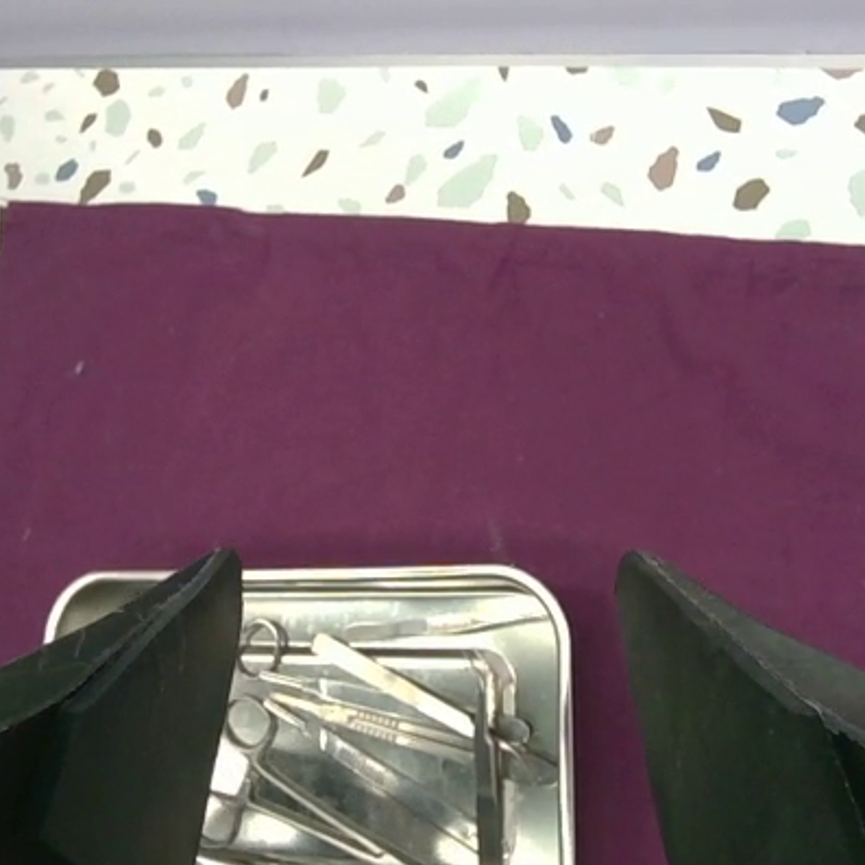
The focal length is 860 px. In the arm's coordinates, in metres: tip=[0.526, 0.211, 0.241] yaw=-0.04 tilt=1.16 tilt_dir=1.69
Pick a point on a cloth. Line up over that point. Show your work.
Cloth: at (861, 439)
Where the gripper would land: (611, 642)
Gap right in the picture ≈ 0.101 m
Gap up in the picture ≈ 0.075 m
Picture right, in the arm's axes = (cos(yaw), sin(yaw)) = (cos(-0.04), sin(-0.04)) = (0.999, -0.040)
Picture up, in the arm's axes = (-sin(yaw), cos(yaw)) = (0.040, 0.999)
Move = gap right × picture right + gap up × picture up = 0.101 × (0.999, -0.040) + 0.075 × (0.040, 0.999) = (0.104, 0.071) m
New position = tip + move = (0.526, 0.211) + (0.104, 0.071) = (0.630, 0.282) m
Distance to move = √(0.104² + 0.071²) = 0.126 m
Lined up before moving (within 0.02 m)? 0.126 ≥ 0.02, so no
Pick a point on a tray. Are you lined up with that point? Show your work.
Tray: at (406, 617)
Where the gripper would land: (611, 642)
Gap right in the picture ≈ -0.089 m
Gap up in the picture ≈ 0.012 m
Picture right, in the arm's axes = (cos(yaw), sin(yaw)) = (cos(-0.04), sin(-0.04)) = (0.999, -0.040)
Picture up, in the arm's axes = (-sin(yaw), cos(yaw)) = (0.040, 0.999)
Move = gap right × picture right + gap up × picture up = -0.089 × (0.999, -0.040) + 0.012 × (0.040, 0.999) = (-0.088, 0.016) m
New position = tip + move = (0.526, 0.211) + (-0.088, 0.016) = (0.438, 0.227) m
Distance to move = √((-0.088)² + 0.016²) = 0.089 m
Lined up (within 0.02 m)? 0.089 ≥ 0.02, so no
